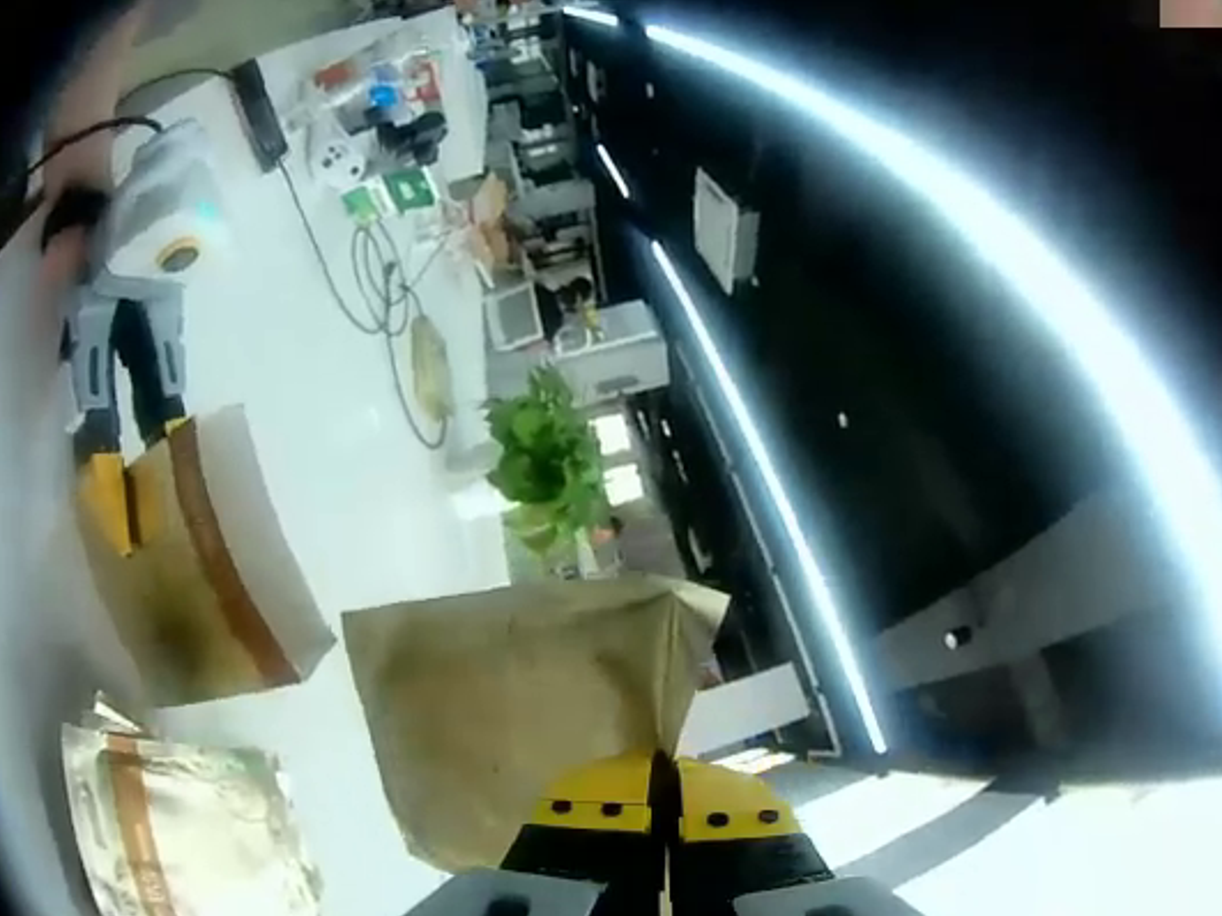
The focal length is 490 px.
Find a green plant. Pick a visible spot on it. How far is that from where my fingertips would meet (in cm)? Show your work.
Where the fingertips would meet: at (726, 719), depth ~ 12.8 cm
Green plant: at (551, 472), depth ~ 82.6 cm
Ahead = object depth - fingertip depth = 82.6 - 12.8 = 69.8 cm
Right of the fingertips ~ -24.7 cm
Down from the fingertips ~ -13.9 cm
Total distance = sqrt(ahead**2 + right**2 + down**2) = sqrt(69.8**2 + (-24.7)**2 + (-13.9)**2) = 75.3 cm
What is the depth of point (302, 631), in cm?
16.1
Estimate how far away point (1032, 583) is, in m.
1.913
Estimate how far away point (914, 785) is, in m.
3.114
